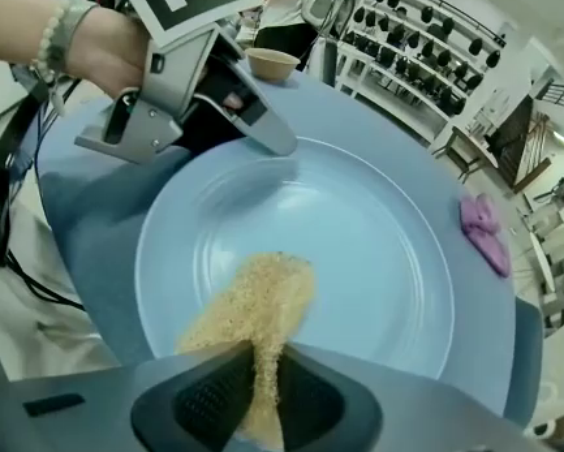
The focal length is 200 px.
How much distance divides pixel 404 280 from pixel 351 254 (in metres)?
0.06

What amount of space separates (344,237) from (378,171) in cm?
8.7

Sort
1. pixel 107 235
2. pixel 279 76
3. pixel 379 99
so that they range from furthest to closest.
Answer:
pixel 379 99 > pixel 279 76 > pixel 107 235

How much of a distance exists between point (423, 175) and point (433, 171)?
5.5 cm

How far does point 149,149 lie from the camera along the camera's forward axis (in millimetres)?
124

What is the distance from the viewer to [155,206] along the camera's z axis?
4.87 inches

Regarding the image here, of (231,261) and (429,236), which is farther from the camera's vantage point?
(429,236)

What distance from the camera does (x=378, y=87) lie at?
291.4 cm

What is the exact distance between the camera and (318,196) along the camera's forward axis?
0.666ft

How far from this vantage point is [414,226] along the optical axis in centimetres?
18.6

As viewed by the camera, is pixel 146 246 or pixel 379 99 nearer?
pixel 146 246

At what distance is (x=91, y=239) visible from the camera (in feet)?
0.41

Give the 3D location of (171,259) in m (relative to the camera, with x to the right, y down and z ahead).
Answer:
(-0.077, 0.023, 0.123)

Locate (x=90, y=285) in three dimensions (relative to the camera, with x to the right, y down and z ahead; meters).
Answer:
(-0.147, 0.044, 0.107)

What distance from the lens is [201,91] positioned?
11.8 centimetres

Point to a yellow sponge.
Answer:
(254,301)

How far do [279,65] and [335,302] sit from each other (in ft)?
1.43

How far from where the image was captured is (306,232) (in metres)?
0.18
